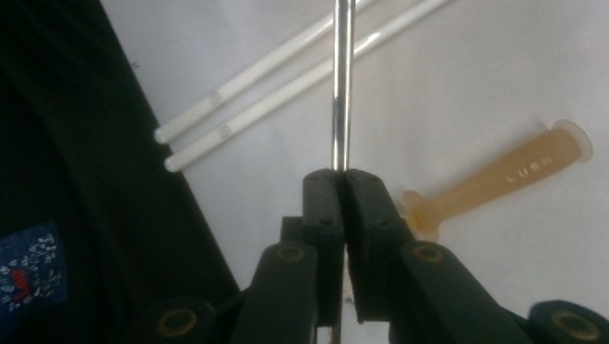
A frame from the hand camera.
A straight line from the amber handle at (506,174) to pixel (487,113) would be 3.1 centimetres long.
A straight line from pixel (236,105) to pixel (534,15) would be 14.2 centimetres long.
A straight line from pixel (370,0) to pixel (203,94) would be 8.7 centimetres long.
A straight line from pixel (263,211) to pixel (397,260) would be 10.1 centimetres long.
